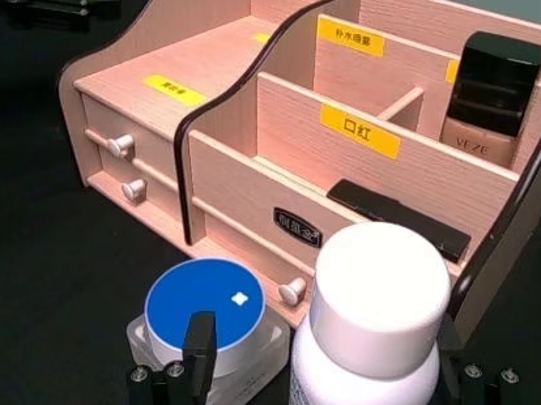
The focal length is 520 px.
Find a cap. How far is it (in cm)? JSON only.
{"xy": [382, 282], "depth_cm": 13.1}
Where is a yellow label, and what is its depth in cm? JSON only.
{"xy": [365, 132], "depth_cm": 27.4}
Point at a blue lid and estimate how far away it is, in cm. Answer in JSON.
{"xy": [218, 285], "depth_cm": 23.9}
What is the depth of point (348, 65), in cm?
33.7
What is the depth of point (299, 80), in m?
0.346
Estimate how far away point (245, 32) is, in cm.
41.3
